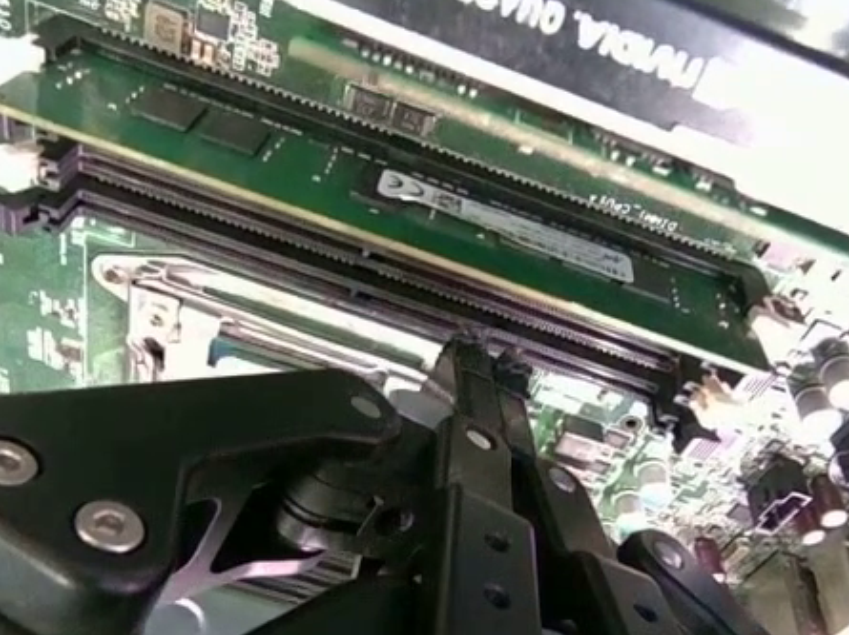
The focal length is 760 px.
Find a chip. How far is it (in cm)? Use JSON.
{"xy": [176, 111], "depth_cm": 12.5}
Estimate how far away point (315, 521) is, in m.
0.107
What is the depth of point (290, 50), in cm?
13.3
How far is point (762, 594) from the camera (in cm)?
21.0
